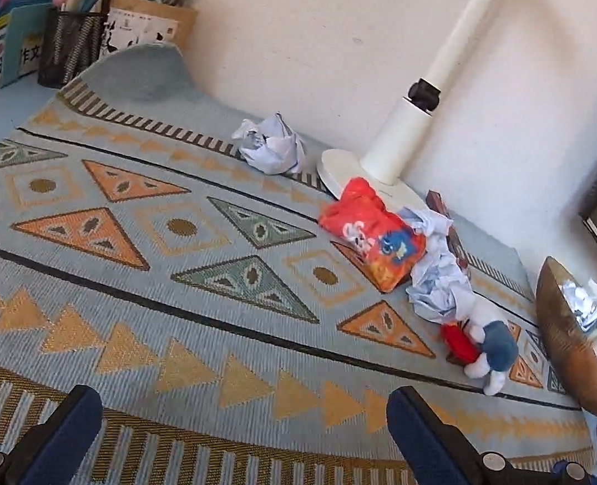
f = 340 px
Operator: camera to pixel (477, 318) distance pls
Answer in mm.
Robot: 231 millimeters
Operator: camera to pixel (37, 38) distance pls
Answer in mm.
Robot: 274 millimeters
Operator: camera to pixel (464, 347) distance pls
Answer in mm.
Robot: 223 millimeters
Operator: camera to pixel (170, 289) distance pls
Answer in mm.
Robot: 162 millimeters
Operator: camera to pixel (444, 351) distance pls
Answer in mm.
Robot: 233 millimeters
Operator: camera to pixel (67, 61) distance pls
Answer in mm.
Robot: 287 millimeters
